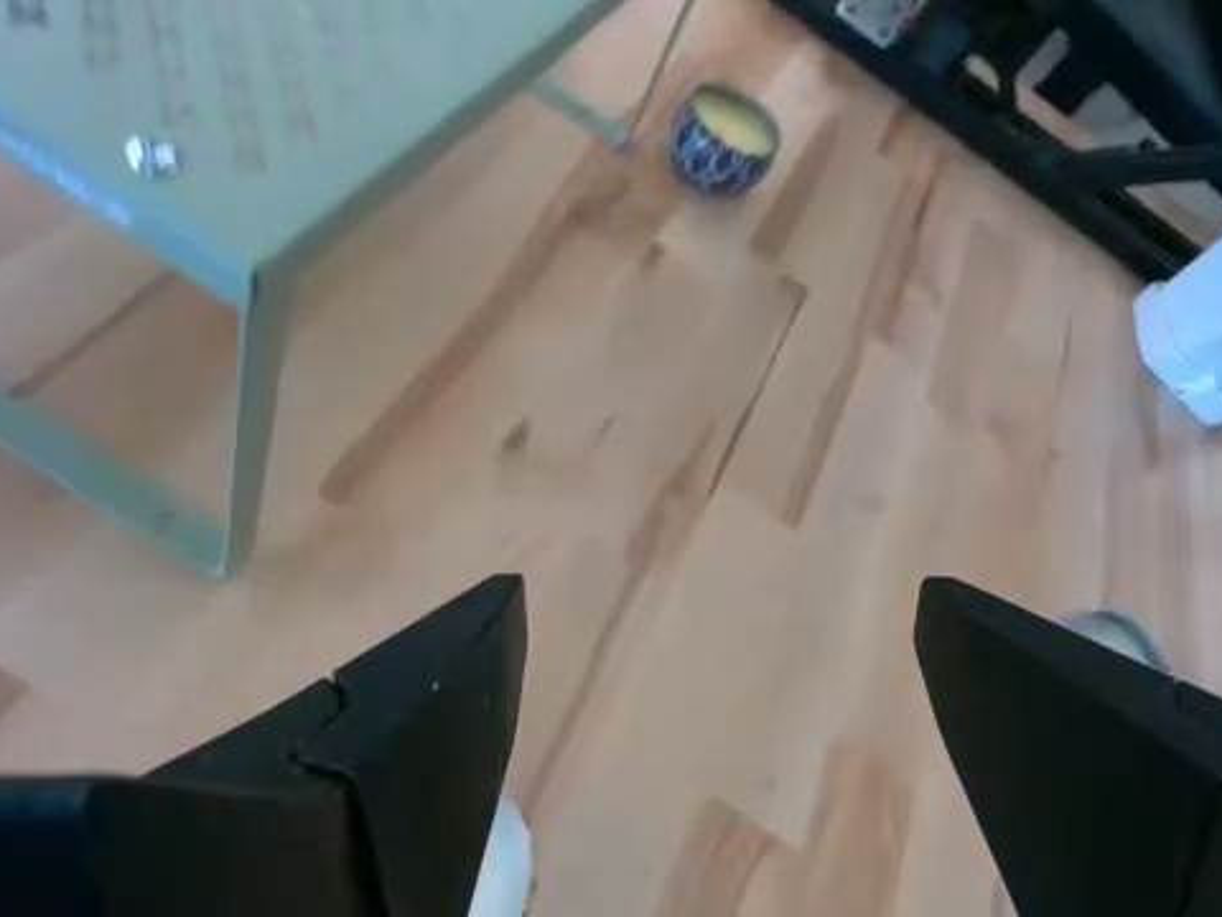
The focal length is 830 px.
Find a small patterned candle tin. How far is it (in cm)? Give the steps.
Pixel: (726, 131)
Endpoints: (675, 119), (771, 167)
Span in pixels = sqrt((771 - 675)^2 + (167 - 119)^2) = 107 px
Physical span: about 5.9 cm
Depth = focal length * physical span / span in pixels = 830 * 5.9 / 107 = 45.8 cm
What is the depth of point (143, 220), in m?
0.148
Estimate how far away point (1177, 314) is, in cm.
59.1
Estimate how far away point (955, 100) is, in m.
0.636
